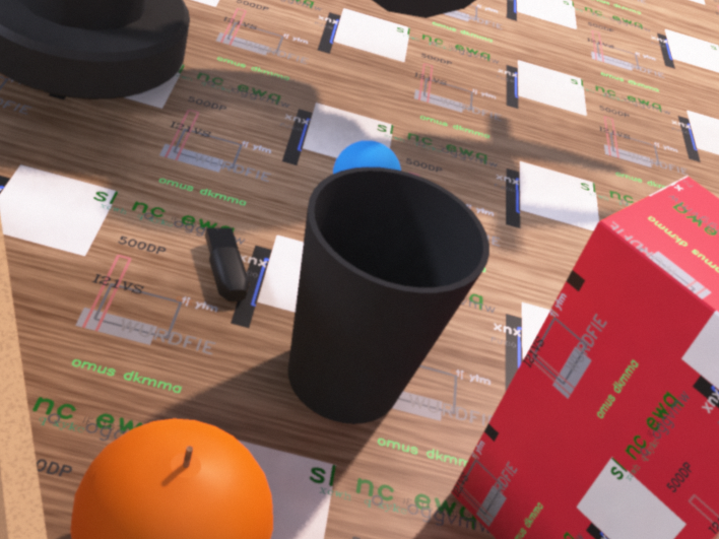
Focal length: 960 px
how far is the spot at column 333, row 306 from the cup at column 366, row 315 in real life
1.6 centimeters
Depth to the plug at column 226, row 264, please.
52.0 centimeters
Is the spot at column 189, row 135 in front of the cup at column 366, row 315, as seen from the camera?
No
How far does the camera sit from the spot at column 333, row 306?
42.1 centimeters
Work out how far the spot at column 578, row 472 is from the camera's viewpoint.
39.7 centimeters
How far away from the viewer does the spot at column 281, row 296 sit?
53.3 centimeters
